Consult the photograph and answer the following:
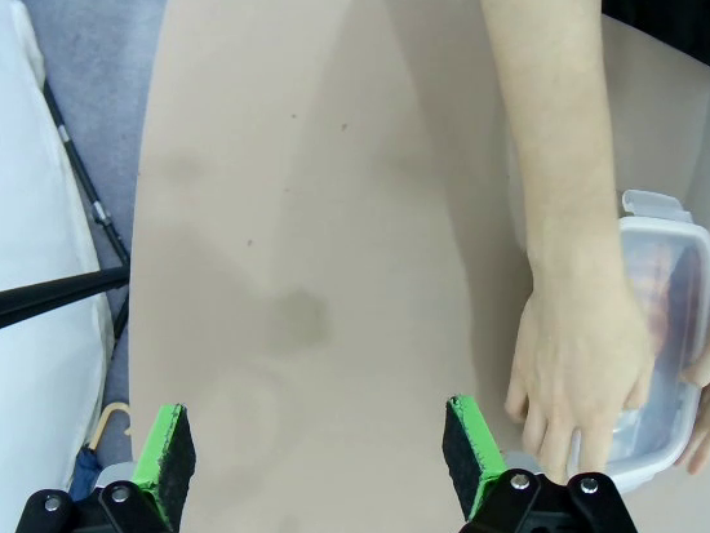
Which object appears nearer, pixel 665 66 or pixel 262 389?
pixel 262 389

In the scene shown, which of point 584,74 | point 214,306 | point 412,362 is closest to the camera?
point 584,74

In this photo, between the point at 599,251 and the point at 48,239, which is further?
the point at 48,239

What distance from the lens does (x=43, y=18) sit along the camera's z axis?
1051mm

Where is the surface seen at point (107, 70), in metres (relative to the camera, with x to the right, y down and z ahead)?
(-0.676, -0.549, 1.091)

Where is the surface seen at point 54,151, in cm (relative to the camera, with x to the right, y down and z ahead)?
(-77.1, -30.5, 101.4)

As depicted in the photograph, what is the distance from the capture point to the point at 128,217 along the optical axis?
3.693ft

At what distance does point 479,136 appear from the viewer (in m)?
0.309

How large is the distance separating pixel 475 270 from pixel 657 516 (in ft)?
1.163

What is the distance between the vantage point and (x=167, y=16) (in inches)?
10.76

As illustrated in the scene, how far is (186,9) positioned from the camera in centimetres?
27.4

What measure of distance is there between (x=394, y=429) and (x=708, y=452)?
0.865ft

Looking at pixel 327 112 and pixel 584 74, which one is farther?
pixel 327 112

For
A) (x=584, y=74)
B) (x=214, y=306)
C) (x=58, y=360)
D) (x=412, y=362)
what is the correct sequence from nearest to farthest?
(x=584, y=74) < (x=214, y=306) < (x=412, y=362) < (x=58, y=360)

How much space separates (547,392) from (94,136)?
49.24 inches

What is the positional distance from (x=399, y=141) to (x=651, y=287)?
0.696 ft

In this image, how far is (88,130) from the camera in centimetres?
109.9

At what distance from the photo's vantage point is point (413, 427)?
1.043 feet

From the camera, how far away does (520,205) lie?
0.318m

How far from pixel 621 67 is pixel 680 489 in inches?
16.61

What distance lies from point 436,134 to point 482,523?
0.265 meters

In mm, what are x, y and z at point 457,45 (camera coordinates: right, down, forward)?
(73, -157, 302)

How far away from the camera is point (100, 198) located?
1.117m
